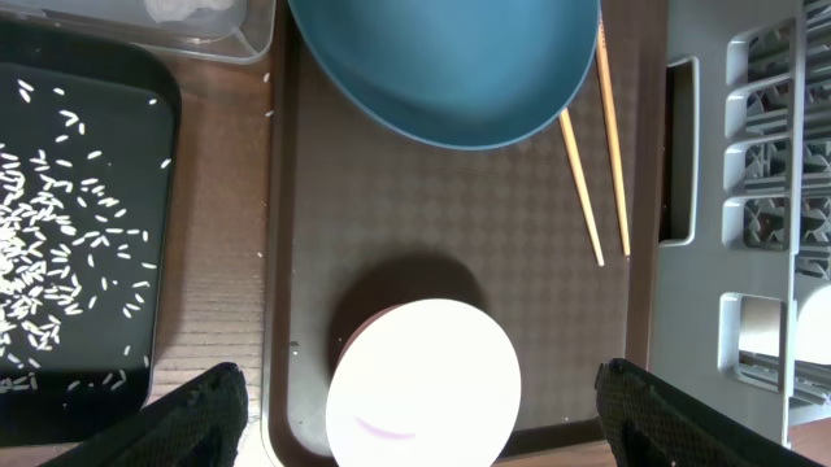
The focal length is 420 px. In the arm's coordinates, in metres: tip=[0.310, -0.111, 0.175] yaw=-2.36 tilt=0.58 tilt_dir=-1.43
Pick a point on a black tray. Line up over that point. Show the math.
Black tray: at (111, 78)
Going straight down, the gripper lands at: (311, 286)
Error right in the picture ≈ -0.107 m
Error up in the picture ≈ 0.115 m
Picture right, in the arm's axes = (cos(yaw), sin(yaw)) = (cos(-2.36), sin(-2.36)) = (-0.710, -0.704)
Picture up, in the arm's axes = (-sin(yaw), cos(yaw)) = (0.704, -0.710)
Move = error right * picture right + error up * picture up = -0.107 * (-0.710, -0.704) + 0.115 * (0.704, -0.710) = (0.157, -0.006) m
New position = tip + move = (0.310, -0.111) + (0.157, -0.006) = (0.467, -0.117) m
Distance to move = sqrt(0.157^2 + (-0.006)^2) = 0.157 m
Lined up already (within 0.02 m)? 0.157 >= 0.02, so no
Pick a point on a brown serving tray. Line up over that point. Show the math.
Brown serving tray: at (410, 221)
Going straight down, the gripper lands at: (311, 286)
Error right in the picture ≈ 0.065 m
Error up in the picture ≈ 0.043 m
Picture right, in the arm's axes = (cos(yaw), sin(yaw)) = (cos(-2.36), sin(-2.36)) = (-0.710, -0.704)
Picture up, in the arm's axes = (-sin(yaw), cos(yaw)) = (0.704, -0.710)
Move = error right * picture right + error up * picture up = 0.065 * (-0.710, -0.704) + 0.043 * (0.704, -0.710) = (-0.016, -0.076) m
New position = tip + move = (0.310, -0.111) + (-0.016, -0.076) = (0.294, -0.187) m
Distance to move = sqrt((-0.016)^2 + (-0.076)^2) = 0.078 m
Lined up already (within 0.02 m)? 0.078 >= 0.02, so no
